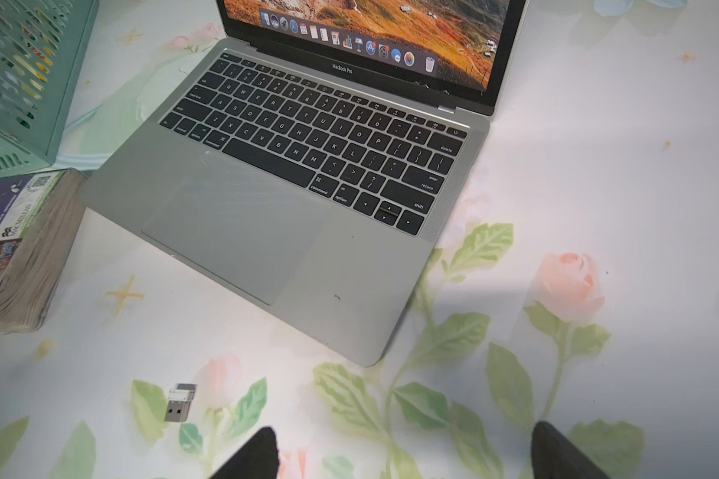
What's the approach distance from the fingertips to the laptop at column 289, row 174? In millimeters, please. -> 195mm.
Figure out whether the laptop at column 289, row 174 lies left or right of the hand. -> Left.
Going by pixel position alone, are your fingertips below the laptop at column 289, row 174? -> Yes.
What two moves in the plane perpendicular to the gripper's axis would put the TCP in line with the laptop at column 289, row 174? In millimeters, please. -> 93mm left and 44mm up.
